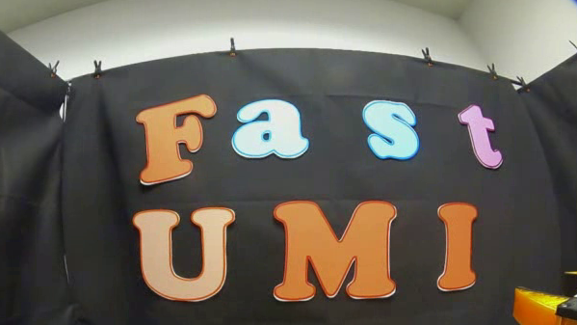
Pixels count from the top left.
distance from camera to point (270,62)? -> 109.0 cm
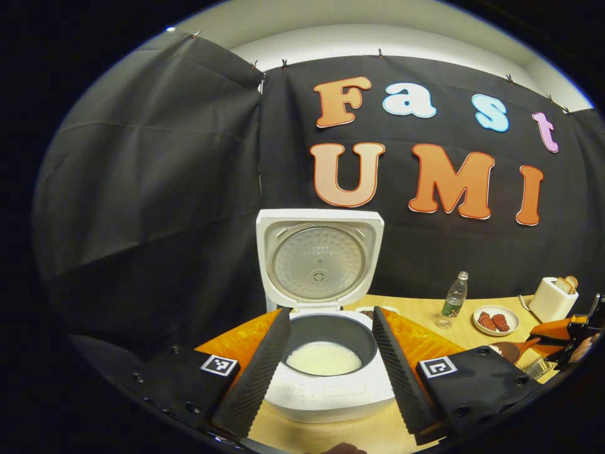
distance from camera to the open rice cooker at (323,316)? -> 41.6 cm
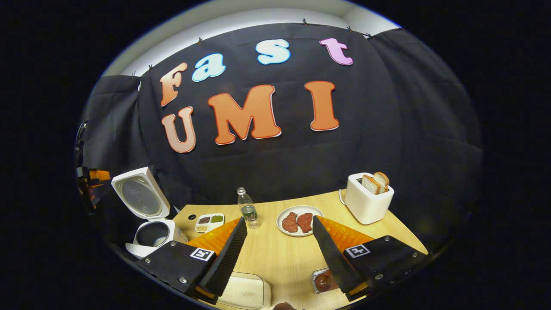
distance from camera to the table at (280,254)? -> 37.3 cm
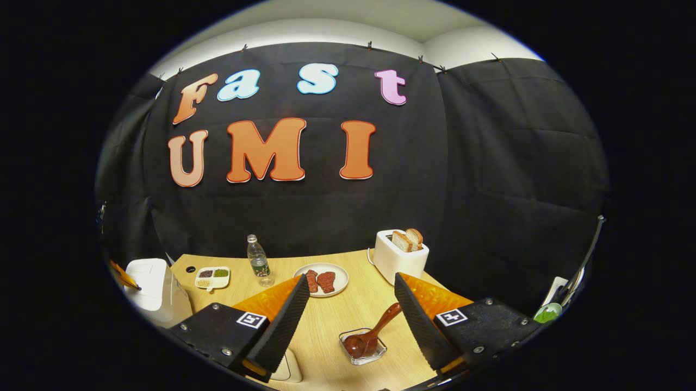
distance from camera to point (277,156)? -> 69.1 cm
